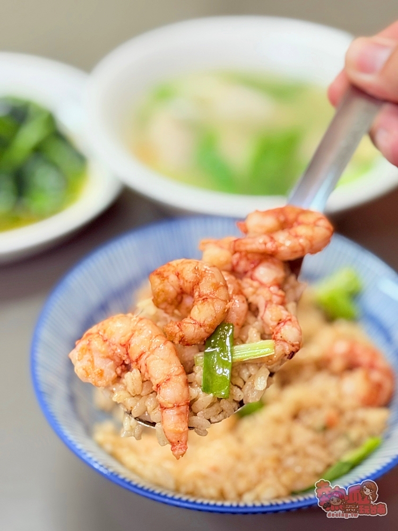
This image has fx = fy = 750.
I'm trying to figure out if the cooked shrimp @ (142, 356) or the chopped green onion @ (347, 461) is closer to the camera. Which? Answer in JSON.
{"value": "cooked shrimp"}
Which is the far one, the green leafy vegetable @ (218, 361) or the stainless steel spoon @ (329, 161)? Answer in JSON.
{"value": "stainless steel spoon"}
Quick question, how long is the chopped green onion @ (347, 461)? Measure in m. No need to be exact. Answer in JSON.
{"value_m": 0.03}
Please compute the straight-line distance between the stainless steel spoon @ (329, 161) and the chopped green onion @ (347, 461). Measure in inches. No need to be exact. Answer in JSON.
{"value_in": 4}
